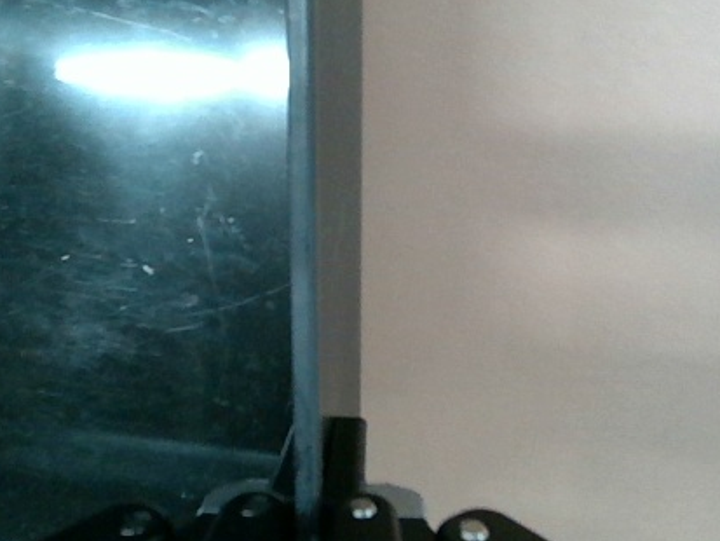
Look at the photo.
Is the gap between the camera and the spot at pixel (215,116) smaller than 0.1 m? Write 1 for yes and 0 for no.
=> 0
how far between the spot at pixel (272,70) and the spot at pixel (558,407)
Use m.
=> approx. 0.155 m
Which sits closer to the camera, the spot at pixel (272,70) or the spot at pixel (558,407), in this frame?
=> the spot at pixel (272,70)
